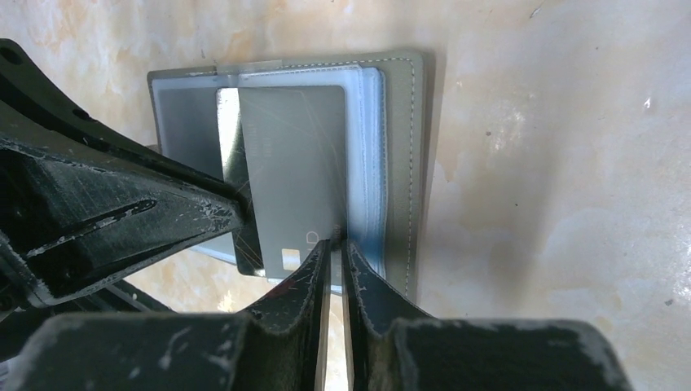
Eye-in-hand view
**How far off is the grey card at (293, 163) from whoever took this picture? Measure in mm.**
Around 153 mm.

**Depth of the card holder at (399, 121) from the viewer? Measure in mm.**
Around 132 mm.

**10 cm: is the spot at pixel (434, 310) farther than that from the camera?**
Yes.

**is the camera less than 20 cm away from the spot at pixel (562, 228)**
Yes.

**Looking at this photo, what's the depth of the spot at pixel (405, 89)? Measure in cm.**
Around 12.8 cm.

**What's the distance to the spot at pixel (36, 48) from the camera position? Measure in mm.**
Around 310 mm.

